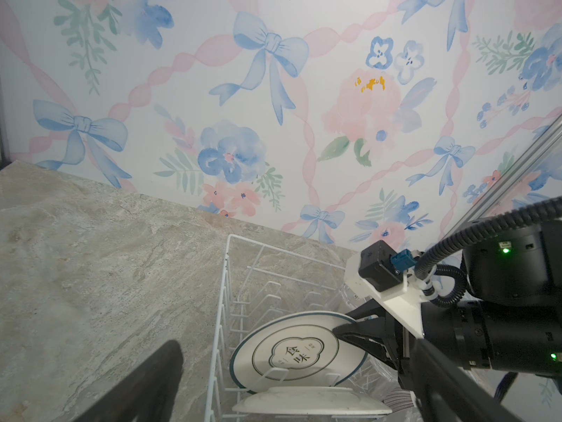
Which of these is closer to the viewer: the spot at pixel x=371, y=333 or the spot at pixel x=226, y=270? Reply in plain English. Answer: That would be the spot at pixel x=371, y=333.
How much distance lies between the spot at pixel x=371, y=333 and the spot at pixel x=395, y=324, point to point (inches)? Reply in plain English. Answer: Around 1.1 in, point to point.
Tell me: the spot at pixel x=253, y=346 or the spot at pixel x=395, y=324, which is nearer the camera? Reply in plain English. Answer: The nearer one is the spot at pixel x=395, y=324.
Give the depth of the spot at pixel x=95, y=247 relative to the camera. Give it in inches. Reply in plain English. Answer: It's roughly 16.1 in from the lens.
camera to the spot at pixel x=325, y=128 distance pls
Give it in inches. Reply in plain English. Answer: Roughly 21.9 in.
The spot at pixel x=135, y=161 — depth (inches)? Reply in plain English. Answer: Around 20.9 in.
